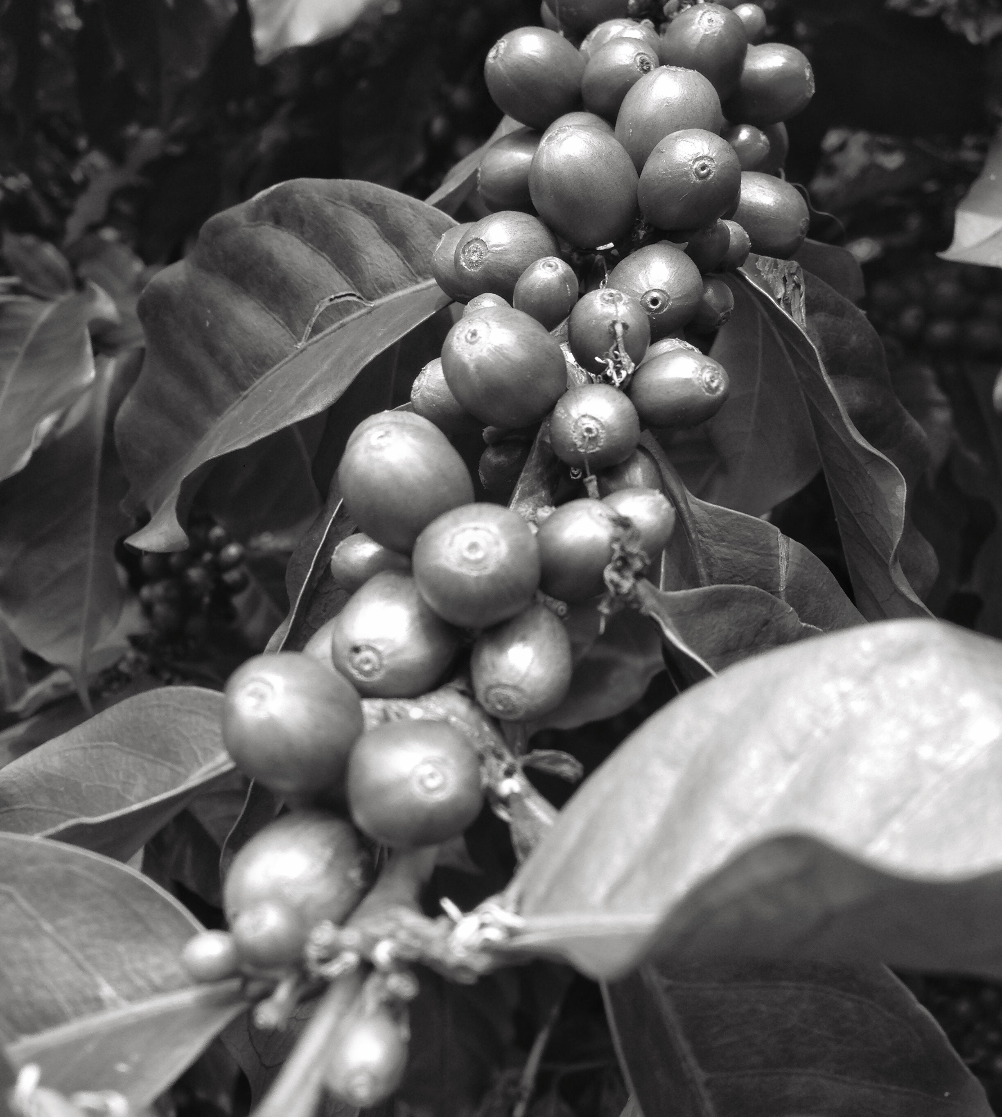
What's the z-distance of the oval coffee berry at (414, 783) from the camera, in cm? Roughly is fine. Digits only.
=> 15
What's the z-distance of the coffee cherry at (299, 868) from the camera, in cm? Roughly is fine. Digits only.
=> 15
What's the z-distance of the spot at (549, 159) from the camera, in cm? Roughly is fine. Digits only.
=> 21
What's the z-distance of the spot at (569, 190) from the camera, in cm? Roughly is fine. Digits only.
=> 21
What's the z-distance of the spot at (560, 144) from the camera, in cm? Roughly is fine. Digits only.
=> 21
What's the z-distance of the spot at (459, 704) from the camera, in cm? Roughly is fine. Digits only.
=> 17
